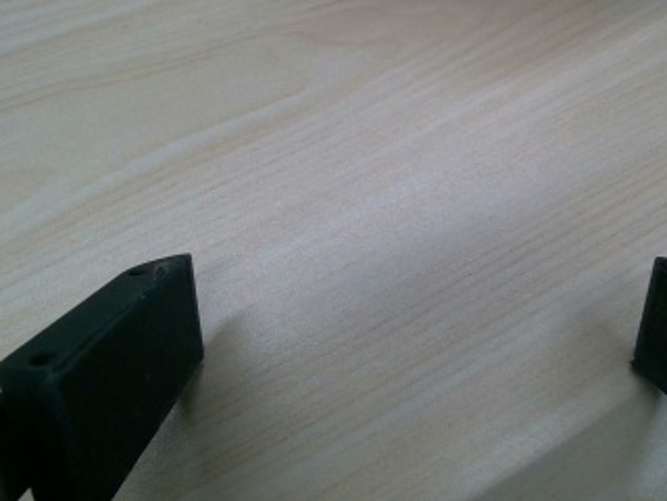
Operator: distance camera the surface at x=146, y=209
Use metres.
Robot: 0.120 m.
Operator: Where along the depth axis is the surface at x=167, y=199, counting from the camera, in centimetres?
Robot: 12.1 cm.
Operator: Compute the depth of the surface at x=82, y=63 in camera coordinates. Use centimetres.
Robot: 14.6 cm.
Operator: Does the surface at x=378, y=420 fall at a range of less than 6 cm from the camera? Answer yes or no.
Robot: No.
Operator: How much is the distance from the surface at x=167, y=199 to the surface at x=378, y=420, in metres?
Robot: 0.076 m.
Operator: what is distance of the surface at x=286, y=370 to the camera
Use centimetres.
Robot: 9.8 cm.
